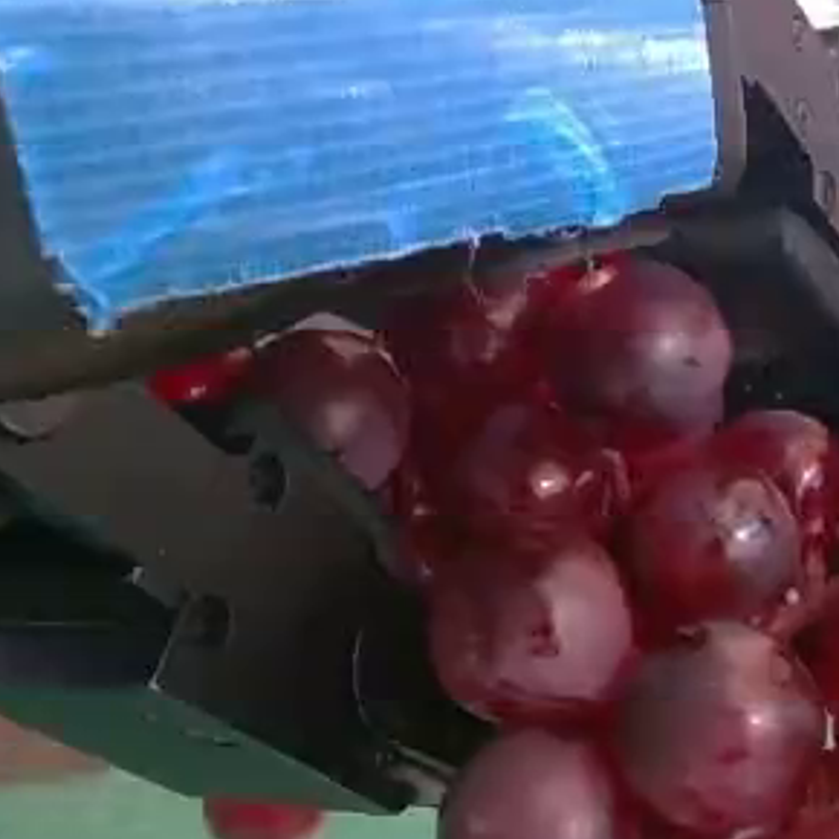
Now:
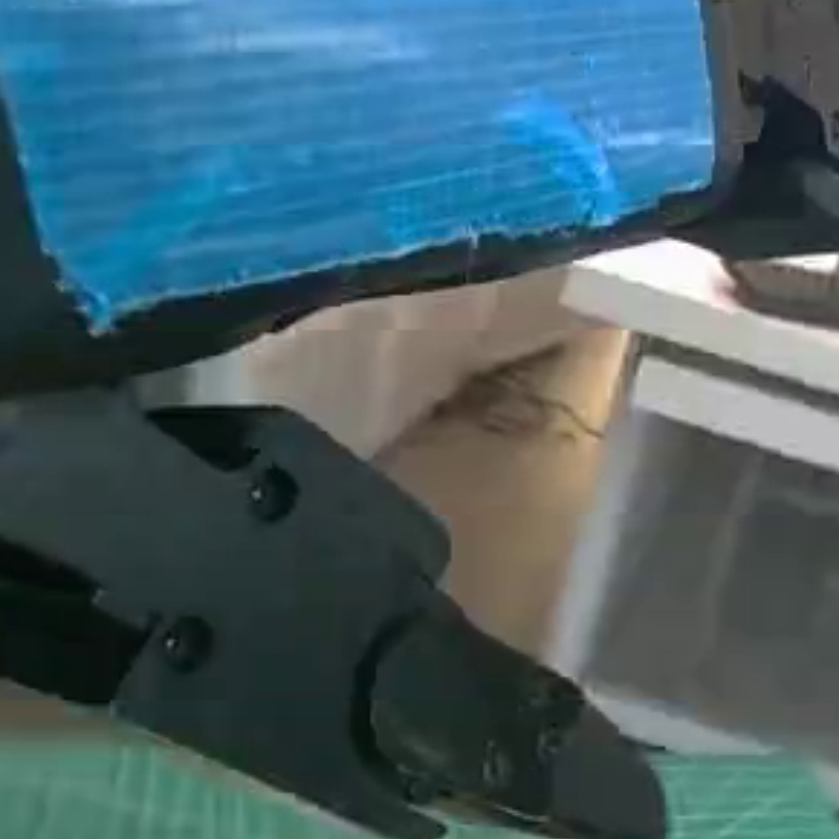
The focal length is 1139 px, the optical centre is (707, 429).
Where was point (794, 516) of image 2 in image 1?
out of view
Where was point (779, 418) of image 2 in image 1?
out of view
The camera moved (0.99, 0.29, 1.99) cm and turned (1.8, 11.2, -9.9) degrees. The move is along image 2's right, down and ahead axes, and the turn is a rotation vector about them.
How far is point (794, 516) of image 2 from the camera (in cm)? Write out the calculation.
Match in image 1: out of view, so can't triangulate
Depth by eye ≈ 130.0 cm
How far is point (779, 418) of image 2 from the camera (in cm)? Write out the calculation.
Match in image 1: out of view, so can't triangulate
Depth by eye ≈ 119.2 cm
